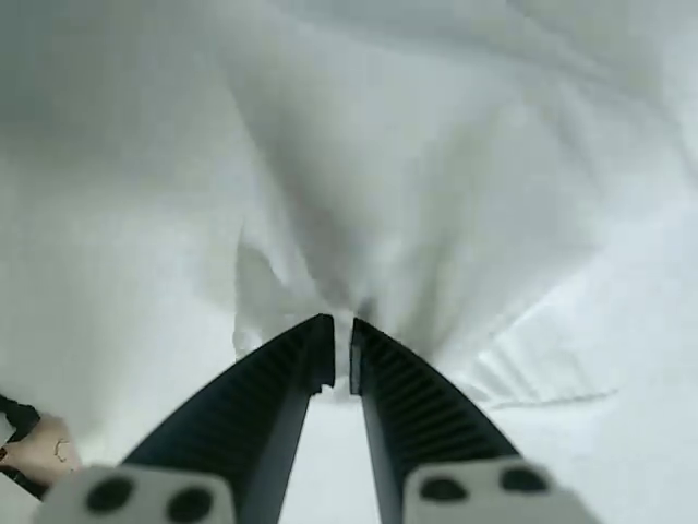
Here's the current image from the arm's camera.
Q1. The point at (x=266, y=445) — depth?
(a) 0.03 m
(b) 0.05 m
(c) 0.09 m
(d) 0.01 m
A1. (c) 0.09 m

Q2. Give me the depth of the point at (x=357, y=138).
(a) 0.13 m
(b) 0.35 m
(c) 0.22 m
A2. (a) 0.13 m

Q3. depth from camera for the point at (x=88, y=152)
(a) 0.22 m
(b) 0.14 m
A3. (b) 0.14 m

